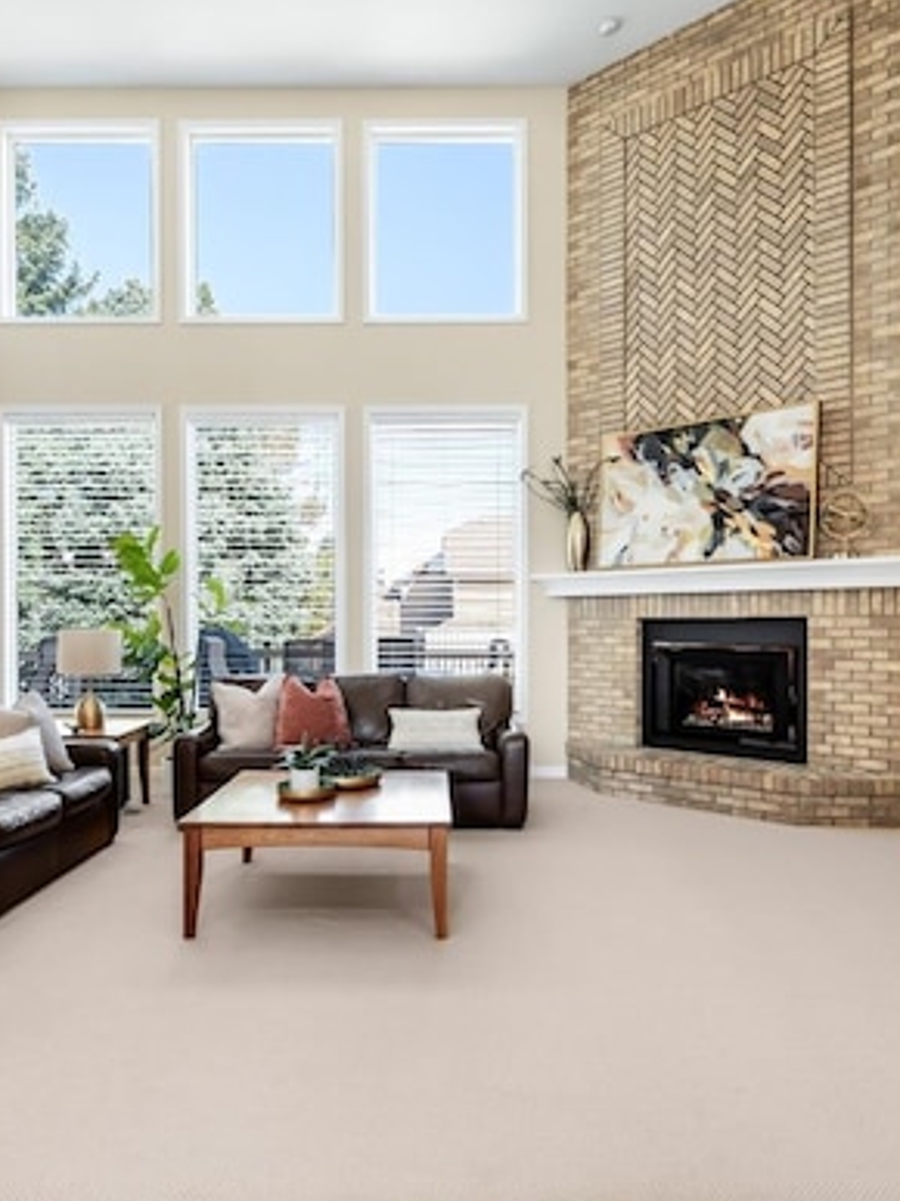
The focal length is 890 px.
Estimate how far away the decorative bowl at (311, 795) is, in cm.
406.6
